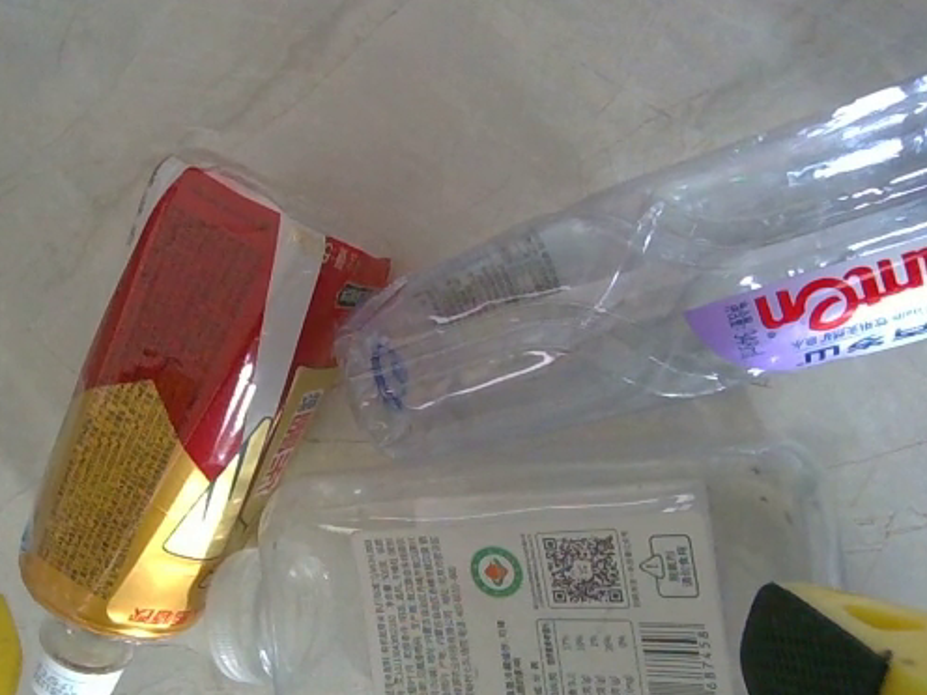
Given the fingertips' 10 inches straight-line range, does the red-and-gold labelled bottle at (182, 460) lie in range? (yes/no) Answer: yes
For reaching the white label at (527, 647), does the red-and-gold labelled bottle at (182, 460) go up or down in the picture? Answer: down
Where the white label at (527, 647) currently is, that's where the purple label at (752, 333) should go; what's the move in the camera's left/right, up/down and forward/back directions? (in inches) Count right and up and forward as positive. Answer: (-1.7, -2.9, 0.7)
